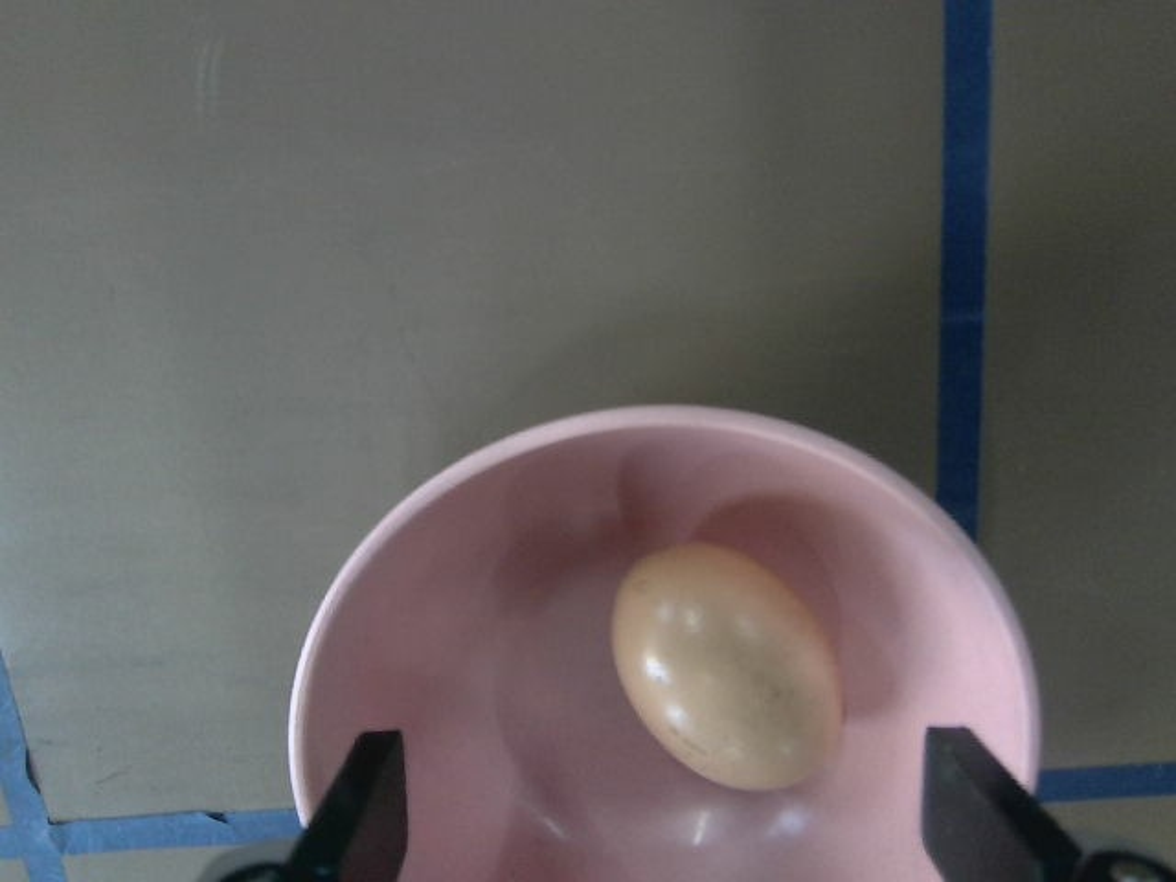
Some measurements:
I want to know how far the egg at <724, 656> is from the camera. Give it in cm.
17.0 cm.
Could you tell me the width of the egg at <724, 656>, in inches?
1.7 in.
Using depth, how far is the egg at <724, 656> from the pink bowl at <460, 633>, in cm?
5.9 cm.
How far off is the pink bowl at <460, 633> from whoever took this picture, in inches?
7.4 in.
